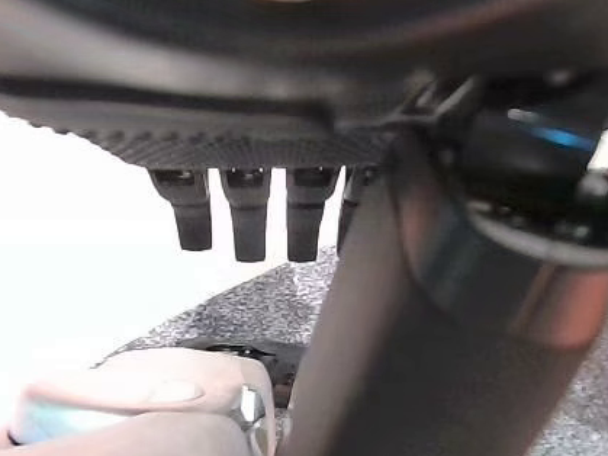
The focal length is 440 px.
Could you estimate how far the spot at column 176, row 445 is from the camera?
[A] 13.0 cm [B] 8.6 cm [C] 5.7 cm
A
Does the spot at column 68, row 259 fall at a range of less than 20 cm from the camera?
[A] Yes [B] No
B
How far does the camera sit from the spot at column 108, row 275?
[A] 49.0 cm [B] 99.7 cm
A
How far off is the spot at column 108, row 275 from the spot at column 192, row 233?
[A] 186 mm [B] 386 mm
B
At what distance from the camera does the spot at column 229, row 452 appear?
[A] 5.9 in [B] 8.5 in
A
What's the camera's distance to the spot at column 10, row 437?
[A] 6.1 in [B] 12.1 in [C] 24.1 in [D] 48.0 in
A
